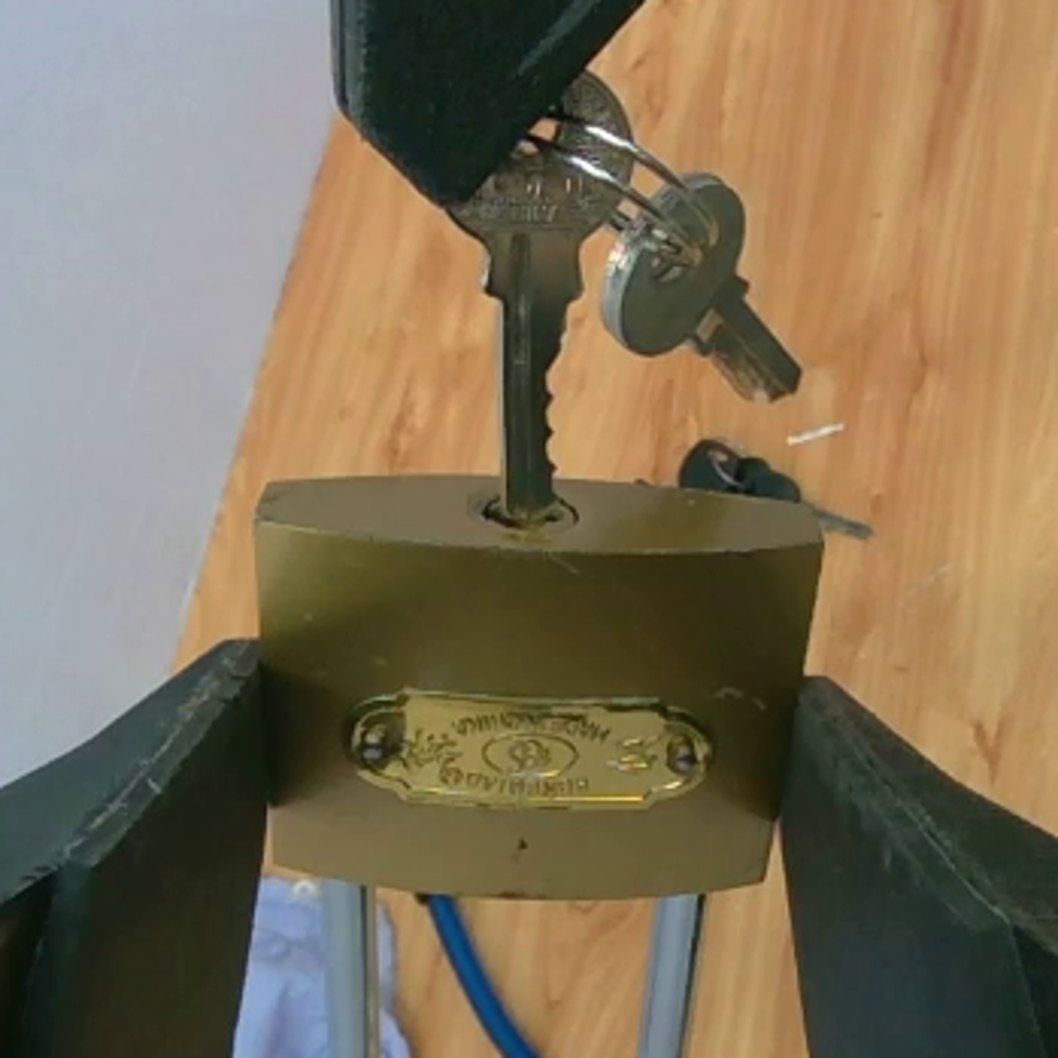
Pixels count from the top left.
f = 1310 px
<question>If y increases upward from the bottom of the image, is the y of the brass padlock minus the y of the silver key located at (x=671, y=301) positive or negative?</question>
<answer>negative</answer>
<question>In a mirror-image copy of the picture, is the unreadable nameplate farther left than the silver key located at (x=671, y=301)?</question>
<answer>no</answer>
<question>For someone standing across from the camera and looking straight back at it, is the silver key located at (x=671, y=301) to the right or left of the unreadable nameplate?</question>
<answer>left</answer>
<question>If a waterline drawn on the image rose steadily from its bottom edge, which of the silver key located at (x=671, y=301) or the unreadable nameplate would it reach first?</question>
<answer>the unreadable nameplate</answer>
